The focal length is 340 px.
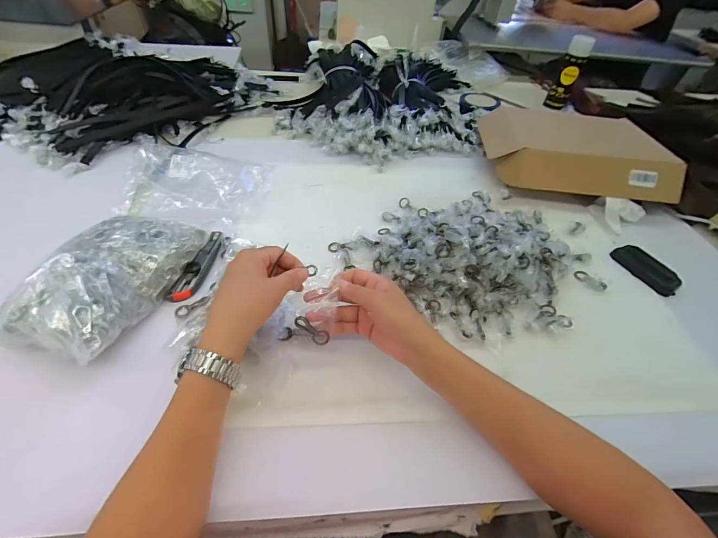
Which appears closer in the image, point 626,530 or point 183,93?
point 626,530

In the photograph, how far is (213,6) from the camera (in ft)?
4.54

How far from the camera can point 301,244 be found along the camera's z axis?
617mm

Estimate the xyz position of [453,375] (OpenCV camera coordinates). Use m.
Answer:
(0.102, 0.114, 0.369)

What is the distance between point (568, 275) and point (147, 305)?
64.7 centimetres

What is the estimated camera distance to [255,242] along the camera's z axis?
610mm

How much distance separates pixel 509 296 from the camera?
52.8 cm

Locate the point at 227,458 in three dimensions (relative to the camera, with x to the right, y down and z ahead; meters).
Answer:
(-0.137, 0.197, 0.359)

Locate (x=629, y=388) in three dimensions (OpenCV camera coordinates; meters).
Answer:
(0.520, 0.230, 0.661)

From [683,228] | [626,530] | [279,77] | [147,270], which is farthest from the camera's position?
[279,77]

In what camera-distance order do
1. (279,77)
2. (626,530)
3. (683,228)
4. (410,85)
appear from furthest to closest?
(279,77) > (410,85) > (683,228) > (626,530)

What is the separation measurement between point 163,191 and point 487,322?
602 millimetres

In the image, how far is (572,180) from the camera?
2.385ft

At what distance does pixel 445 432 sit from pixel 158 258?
17.63 inches

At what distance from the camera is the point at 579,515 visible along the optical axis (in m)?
0.32

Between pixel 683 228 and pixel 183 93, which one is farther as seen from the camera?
pixel 183 93

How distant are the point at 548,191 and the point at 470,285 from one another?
402 millimetres

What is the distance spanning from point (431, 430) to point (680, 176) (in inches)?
27.95

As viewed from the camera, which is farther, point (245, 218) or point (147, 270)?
point (245, 218)

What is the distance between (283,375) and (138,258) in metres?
0.26

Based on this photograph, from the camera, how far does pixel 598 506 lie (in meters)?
0.31

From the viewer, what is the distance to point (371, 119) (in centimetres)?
77.5

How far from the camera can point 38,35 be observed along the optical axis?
1073mm
